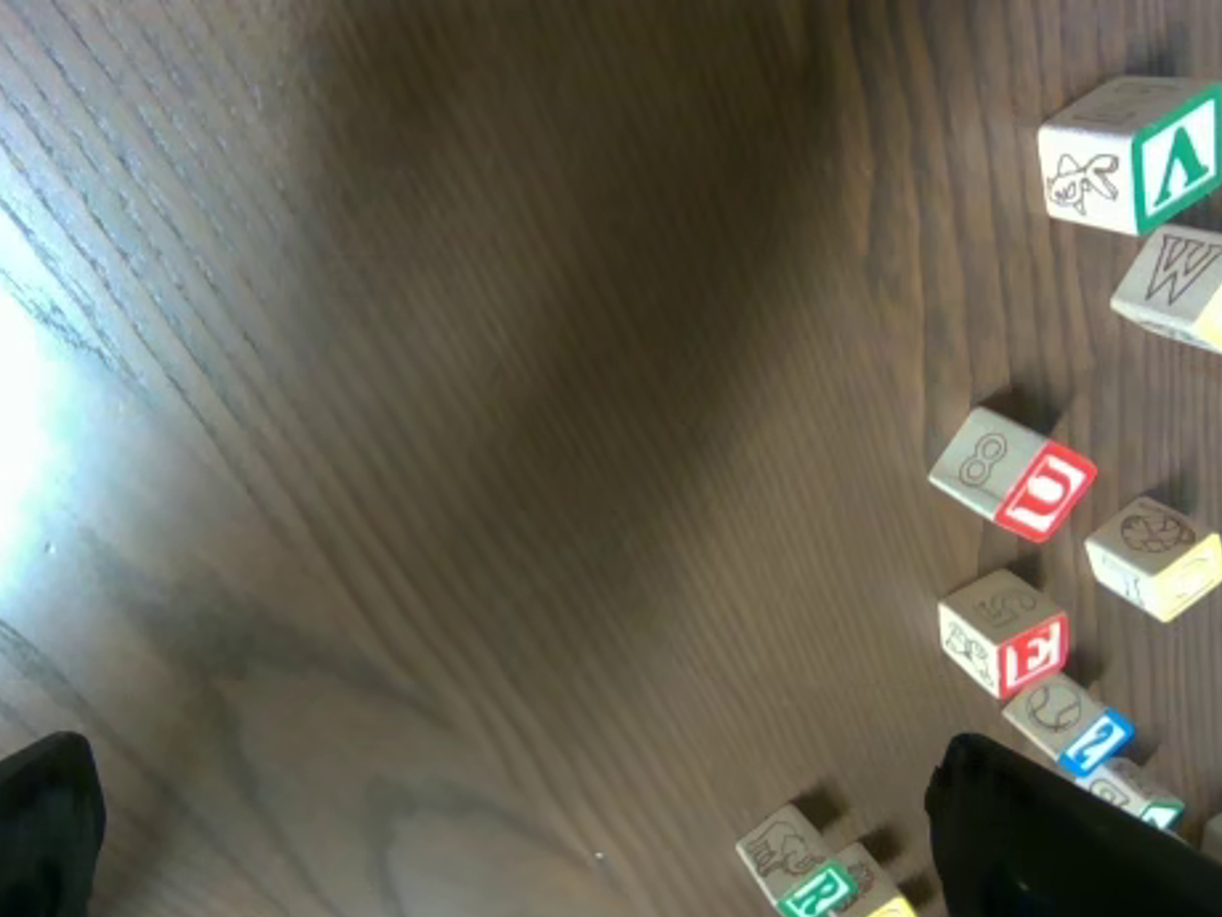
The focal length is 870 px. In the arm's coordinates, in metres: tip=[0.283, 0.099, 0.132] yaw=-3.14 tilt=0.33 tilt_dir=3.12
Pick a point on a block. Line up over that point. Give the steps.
Block: pixel (1135, 142)
Spot straight below the gripper: (321, 368)
Offset right in the image ≈ 0.212 m
Offset up in the image ≈ 0.054 m
Image right, in the arm's axes = (cos(yaw), sin(yaw)) = (cos(-3.14), sin(-3.14)) = (-1.000, -0.002)
Image up, in the arm's axes = (-sin(yaw), cos(yaw)) = (0.002, -1.000)
Move = offset right × image right + offset up × image up = 0.212 × (-1.000, -0.002) + 0.054 × (0.002, -1.000) = (-0.212, -0.054) m
New position = tip + move = (0.283, 0.099) + (-0.212, -0.054) = (0.071, 0.045) m
Distance to move = √((-0.212)² + (-0.054)²) = 0.219 m
Lined up before the move (within 0.02 m)? 0.219 ≥ 0.02, so no
